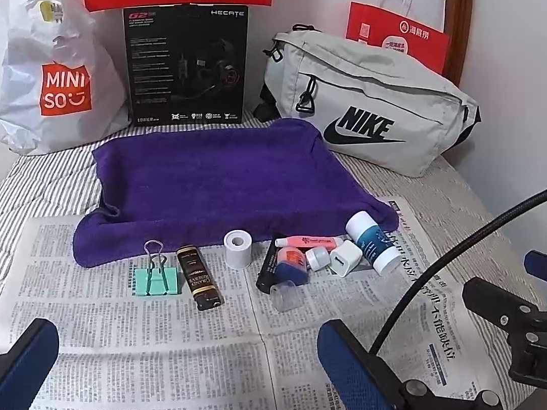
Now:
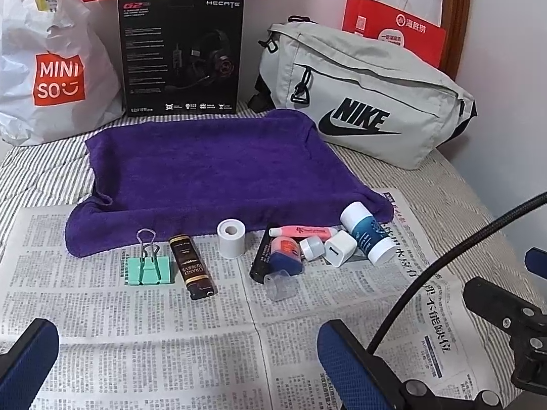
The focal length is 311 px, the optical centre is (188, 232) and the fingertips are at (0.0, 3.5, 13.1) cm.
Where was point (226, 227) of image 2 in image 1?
[232, 238]
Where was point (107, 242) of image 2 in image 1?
[115, 253]
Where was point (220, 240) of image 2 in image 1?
[227, 251]
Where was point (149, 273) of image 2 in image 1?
[156, 284]
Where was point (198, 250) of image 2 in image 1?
[205, 261]
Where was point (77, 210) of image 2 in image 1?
[84, 221]
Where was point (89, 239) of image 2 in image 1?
[97, 249]
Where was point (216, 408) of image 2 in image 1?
out of view
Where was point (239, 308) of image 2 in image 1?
[246, 319]
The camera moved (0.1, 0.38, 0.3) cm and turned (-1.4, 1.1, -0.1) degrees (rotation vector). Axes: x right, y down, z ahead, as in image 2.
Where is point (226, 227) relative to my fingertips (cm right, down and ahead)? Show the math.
Same point in image 1: (232, 238)
Lens distortion: small
With the camera's turn undone = (232, 238) rotated by (1.4, -1.1, 0.1) degrees = (226, 230)
Disparity in y = 230 - 227 = 3 px, too small to triangulate
Estimated depth ≈ 31.5 cm
Right of the camera = (x - centre x) · depth / focal length = (226 - 188) · 31.5 / 311 = 3.8 cm
Down from the camera = (y - centre y) · depth / focal length = (227 - 232) · 31.5 / 311 = -0.5 cm
From the fingertips = (right, down, depth) - fingertips = (3.8, -0.5, 31.5) - (0.0, 3.5, 13.1) = (3.8, -4.0, 18.4) cm
Would the fingertips close on that exact spot? no
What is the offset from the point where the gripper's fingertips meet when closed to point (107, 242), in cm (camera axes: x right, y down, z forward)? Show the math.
Same point in image 1: (115, 253)
Lens distortion: small
With the camera's turn undone = (115, 253) rotated by (1.4, -1.1, 0.1) degrees = (109, 245)
Disparity in y = 245 - 242 = 3 px, too small to triangulate
Estimated depth ≈ 32.8 cm
Right of the camera ≈ -8.7 cm
Down from the camera ≈ 1.1 cm
From the fingertips = (right, down, depth) - fingertips = (-8.7, 1.1, 32.8) - (0.0, 3.5, 13.1) = (-8.7, -2.4, 19.7) cm
Would the fingertips close on that exact spot? no
